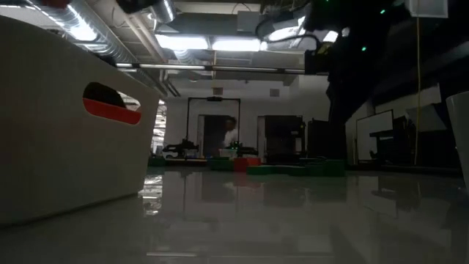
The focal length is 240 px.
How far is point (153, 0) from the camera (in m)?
0.299
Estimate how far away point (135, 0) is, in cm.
30.8
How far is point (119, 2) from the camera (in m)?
0.294
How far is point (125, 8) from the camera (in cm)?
30.1
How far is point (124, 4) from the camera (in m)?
0.297
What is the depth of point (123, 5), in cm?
29.7
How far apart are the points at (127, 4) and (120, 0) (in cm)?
1.4
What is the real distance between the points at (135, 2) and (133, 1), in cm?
0.5
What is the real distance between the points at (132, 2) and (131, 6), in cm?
0.8
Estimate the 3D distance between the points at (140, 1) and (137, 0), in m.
0.012
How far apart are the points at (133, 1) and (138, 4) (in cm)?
1.7
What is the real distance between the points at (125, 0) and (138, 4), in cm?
2.0
